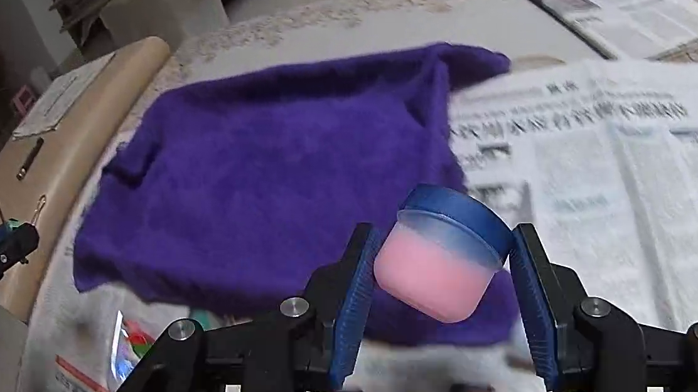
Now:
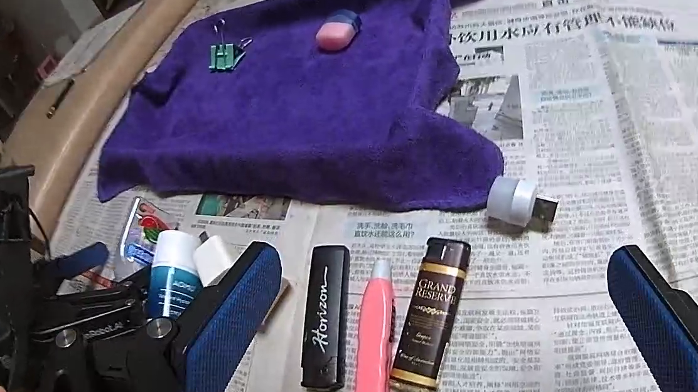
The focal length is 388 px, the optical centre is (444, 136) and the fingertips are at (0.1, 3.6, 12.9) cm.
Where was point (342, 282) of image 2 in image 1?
out of view
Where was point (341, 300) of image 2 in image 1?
out of view
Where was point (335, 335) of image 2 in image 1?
out of view
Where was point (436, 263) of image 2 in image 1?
out of view
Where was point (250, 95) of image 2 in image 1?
[232, 186]
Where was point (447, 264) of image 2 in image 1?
out of view
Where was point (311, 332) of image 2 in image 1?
out of view
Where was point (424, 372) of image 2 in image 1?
out of view
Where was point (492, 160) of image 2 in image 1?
[509, 292]
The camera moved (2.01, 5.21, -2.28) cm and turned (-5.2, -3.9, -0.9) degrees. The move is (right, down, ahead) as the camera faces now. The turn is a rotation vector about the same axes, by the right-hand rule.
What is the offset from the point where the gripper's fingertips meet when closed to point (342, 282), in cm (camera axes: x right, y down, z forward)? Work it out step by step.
Same point in image 1: out of view, so can't triangulate
Depth ≈ 18.7 cm
Right of the camera ≈ -5.3 cm
Down from the camera ≈ 7.6 cm
From the fingertips = (right, down, depth) - fingertips = (-5.3, 7.6, 18.7) - (0.1, 3.6, 12.9) = (-5.4, 4.0, 5.8) cm
Between the fingers? no
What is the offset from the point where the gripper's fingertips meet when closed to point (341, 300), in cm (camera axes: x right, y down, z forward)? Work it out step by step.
Same point in image 1: out of view, so can't triangulate
Depth ≈ 18.0 cm
Right of the camera ≈ -5.2 cm
Down from the camera ≈ 8.3 cm
From the fingertips = (right, down, depth) - fingertips = (-5.2, 8.3, 18.0) - (0.1, 3.6, 12.9) = (-5.3, 4.7, 5.1) cm
Between the fingers? no
